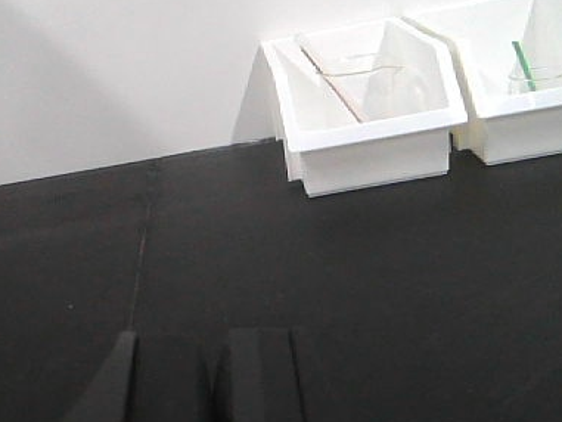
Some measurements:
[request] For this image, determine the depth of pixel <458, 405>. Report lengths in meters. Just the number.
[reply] 0.388
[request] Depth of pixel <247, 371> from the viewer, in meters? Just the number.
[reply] 0.100
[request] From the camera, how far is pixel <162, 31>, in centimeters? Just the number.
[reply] 80.6
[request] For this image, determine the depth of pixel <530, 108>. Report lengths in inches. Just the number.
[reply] 25.1
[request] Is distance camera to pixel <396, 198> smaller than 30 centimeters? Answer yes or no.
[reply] no
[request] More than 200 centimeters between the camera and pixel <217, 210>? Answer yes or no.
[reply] no
